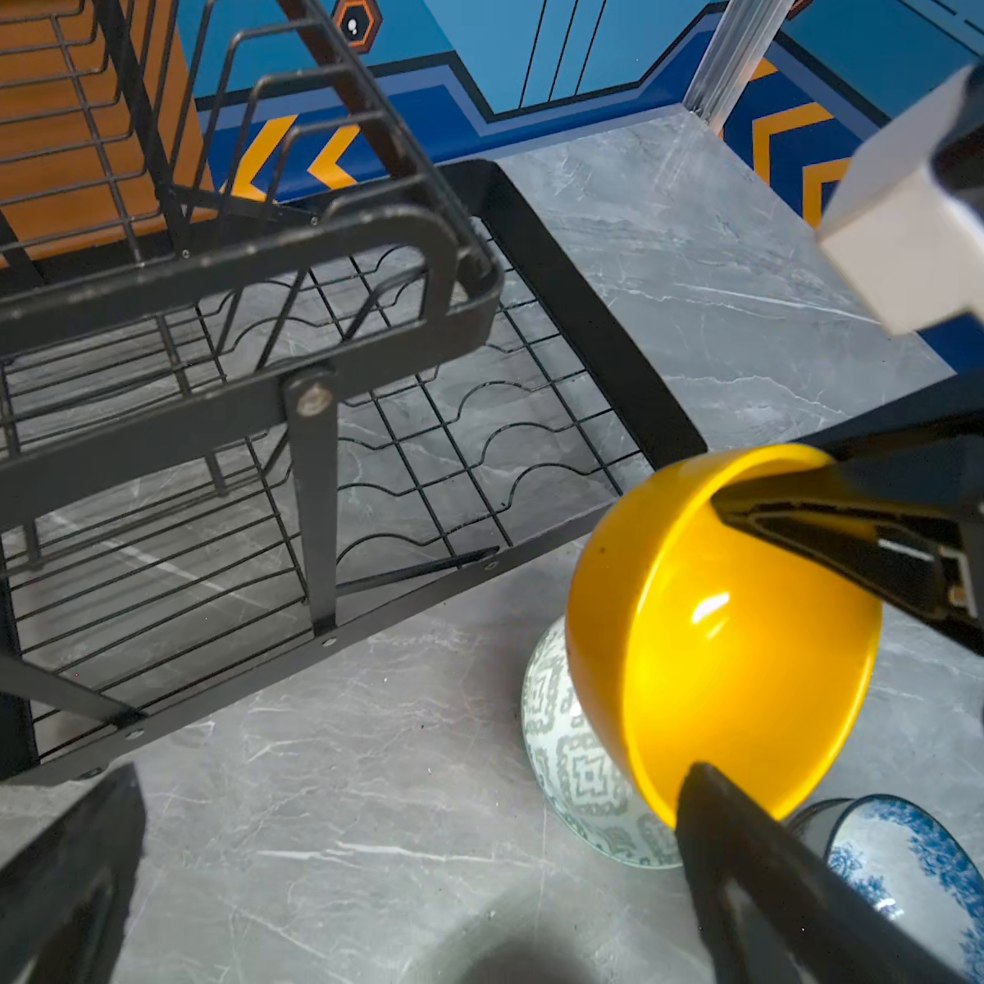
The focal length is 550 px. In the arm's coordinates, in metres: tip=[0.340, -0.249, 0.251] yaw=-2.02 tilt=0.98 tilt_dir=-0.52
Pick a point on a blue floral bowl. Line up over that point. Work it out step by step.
Blue floral bowl: pixel (880, 838)
Going straight down, the gripper lands at: (360, 808)
Gap right in the image ≈ 0.256 m
Gap up in the image ≈ -0.014 m
Image right, in the arm's axes = (cos(yaw), sin(yaw)) = (cos(-2.02), sin(-2.02)) = (-0.434, -0.901)
Image up, in the arm's axes = (-sin(yaw), cos(yaw)) = (0.901, -0.434)
Move = gap right * image right + gap up * image up = 0.256 * (-0.434, -0.901) + (-0.014) * (0.901, -0.434) = (-0.124, -0.225) m
Goal = tip + move = (0.340, -0.249) + (-0.124, -0.225) = (0.216, -0.474) m
Distance to move = sqrt((-0.124)^2 + (-0.225)^2) = 0.257 m
Lined up before moving (within 0.02 m)? 0.257 >= 0.02, so no
